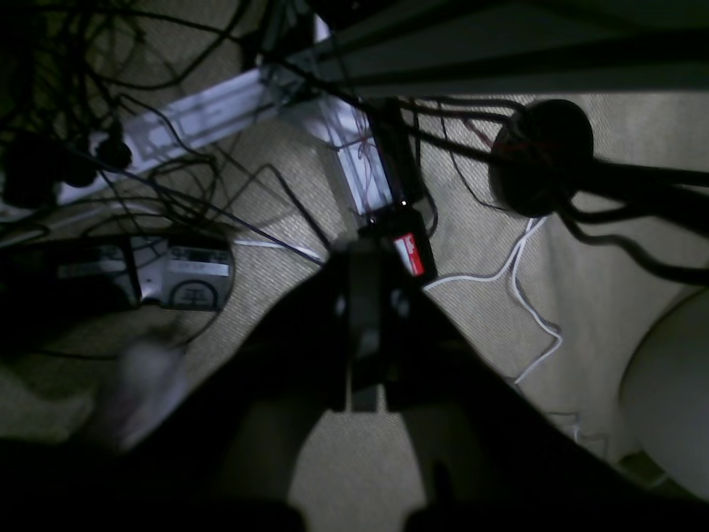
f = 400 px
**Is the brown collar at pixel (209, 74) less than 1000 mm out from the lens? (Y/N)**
Not in frame.

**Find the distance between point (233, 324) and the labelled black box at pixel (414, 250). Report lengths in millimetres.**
329 mm.

